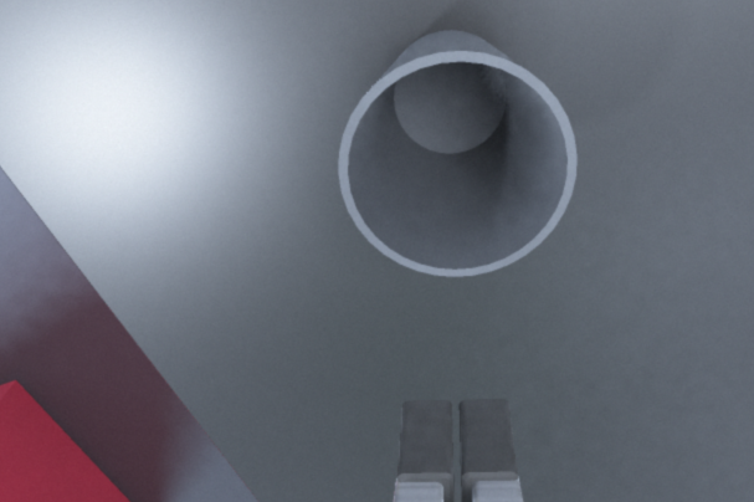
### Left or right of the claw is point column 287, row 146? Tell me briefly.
Should be left.

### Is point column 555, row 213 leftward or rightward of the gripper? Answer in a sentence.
For point column 555, row 213, it's right.

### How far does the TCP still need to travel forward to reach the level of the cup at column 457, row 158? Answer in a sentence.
It's 20.1 centimetres.

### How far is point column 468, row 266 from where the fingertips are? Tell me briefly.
About 13.3 centimetres.

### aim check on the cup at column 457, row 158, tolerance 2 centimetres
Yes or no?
no

